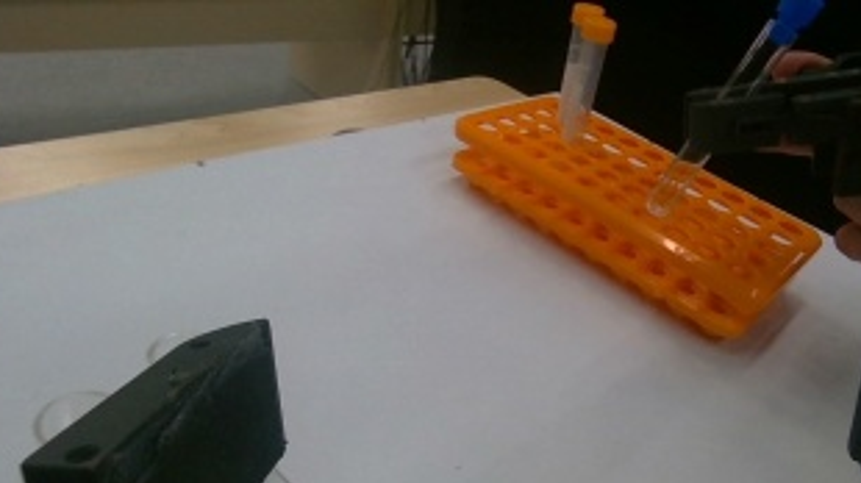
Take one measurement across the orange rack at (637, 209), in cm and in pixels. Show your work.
Physical size ≈ 24.1 cm
Edges: (465, 116), (777, 292)
Apparent size = √((777 − 465)² + (292 − 116)²) = 358 px
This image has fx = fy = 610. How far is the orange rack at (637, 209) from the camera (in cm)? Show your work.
Depth = focal length × physical size ÷ apparent size = 610 × 24.1 ÷ 358 = 41.1 cm
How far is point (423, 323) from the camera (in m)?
0.328
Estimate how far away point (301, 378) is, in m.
0.281
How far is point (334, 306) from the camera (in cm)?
32.3
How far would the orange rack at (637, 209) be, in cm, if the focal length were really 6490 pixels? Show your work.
Depth = focal length × physical size ÷ apparent size = 6490 × 24.1 ÷ 358 = 436.9 cm
